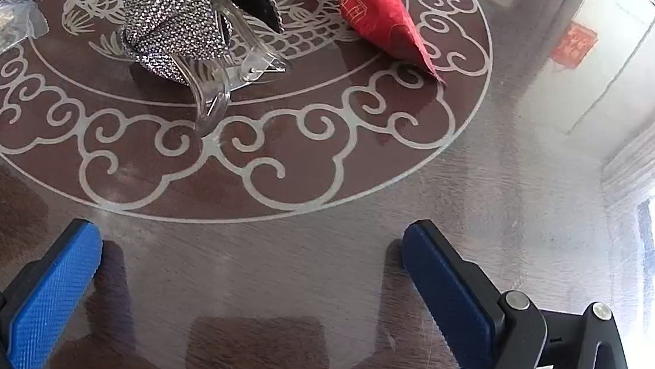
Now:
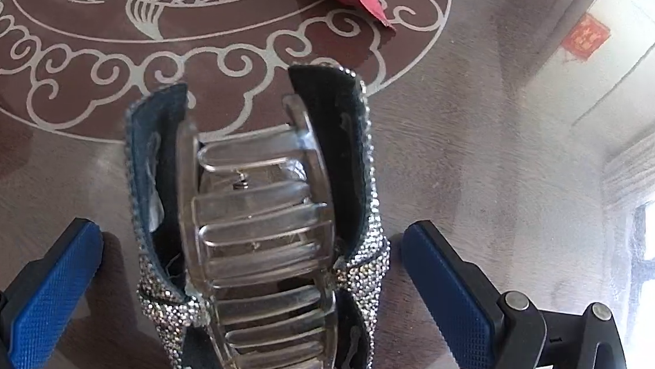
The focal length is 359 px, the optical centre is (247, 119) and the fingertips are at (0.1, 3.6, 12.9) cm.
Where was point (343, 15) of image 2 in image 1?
[406, 67]
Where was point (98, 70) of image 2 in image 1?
[163, 139]
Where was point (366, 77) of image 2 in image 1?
[440, 130]
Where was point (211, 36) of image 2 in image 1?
[284, 96]
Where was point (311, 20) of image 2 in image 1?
[378, 74]
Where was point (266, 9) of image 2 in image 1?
[331, 64]
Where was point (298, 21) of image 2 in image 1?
[366, 76]
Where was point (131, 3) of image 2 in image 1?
[184, 61]
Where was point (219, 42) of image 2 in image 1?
[294, 103]
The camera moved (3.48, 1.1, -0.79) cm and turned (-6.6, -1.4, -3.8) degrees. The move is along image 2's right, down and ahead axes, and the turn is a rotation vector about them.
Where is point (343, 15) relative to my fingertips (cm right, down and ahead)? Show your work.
Same point in image 1: (406, 67)
Lens distortion: too large to triangulate
Depth by eye: about 15.6 cm
Right of the camera: about 4.4 cm
Down from the camera: about -4.8 cm
Offset = (right, down, depth) - fingertips = (4.4, -4.8, 15.6) - (0.1, 3.6, 12.9) = (4.3, -8.4, 2.7) cm
Between the fingers? no
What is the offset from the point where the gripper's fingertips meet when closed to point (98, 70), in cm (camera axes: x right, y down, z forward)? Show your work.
Same point in image 1: (163, 139)
Lens distortion: too large to triangulate
Depth by eye: about 14.2 cm
Right of the camera: about -6.3 cm
Down from the camera: about -2.1 cm
Offset = (right, down, depth) - fingertips = (-6.3, -2.1, 14.2) - (0.1, 3.6, 12.9) = (-6.4, -5.7, 1.3) cm
Between the fingers? no
